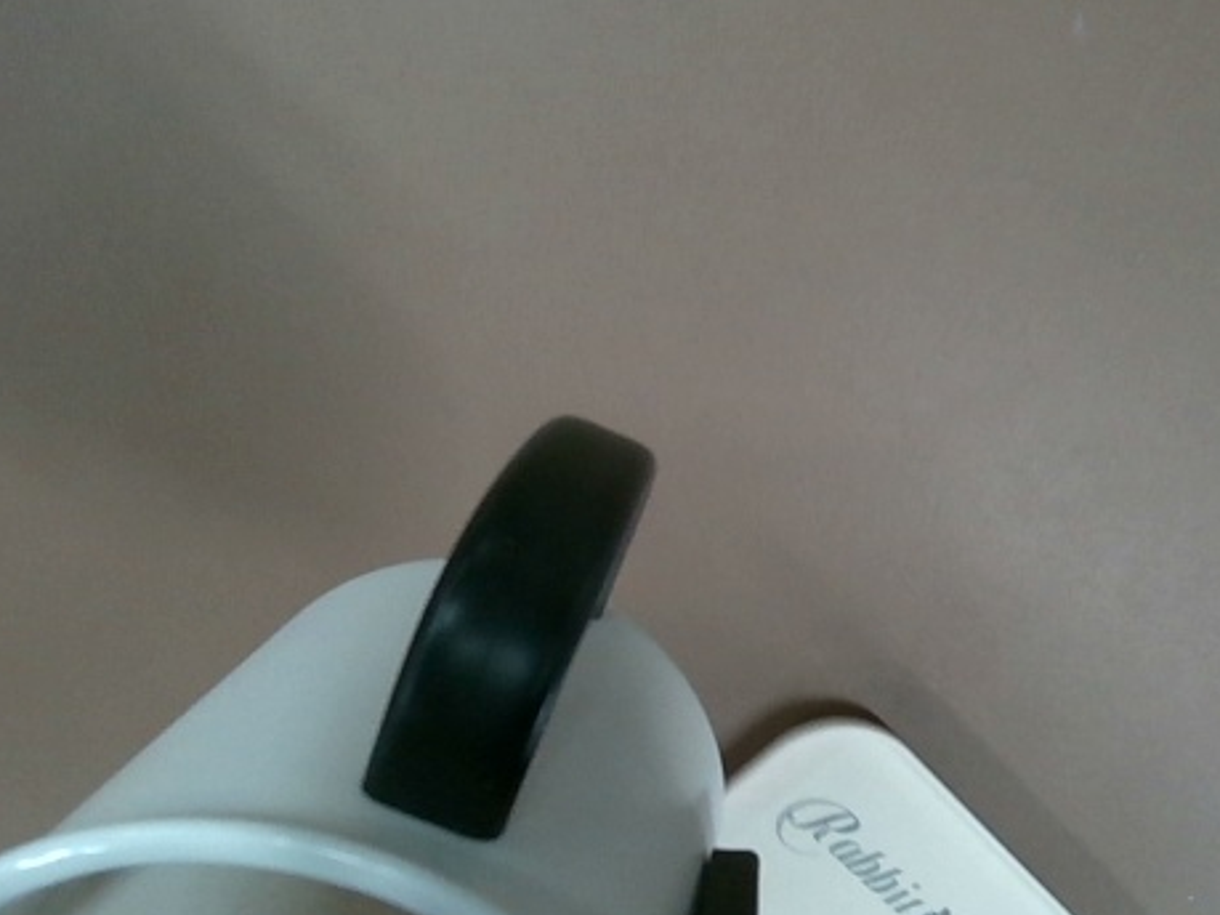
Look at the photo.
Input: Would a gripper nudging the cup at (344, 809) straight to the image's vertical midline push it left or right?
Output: Right.
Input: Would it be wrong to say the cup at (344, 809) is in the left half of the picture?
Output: No.
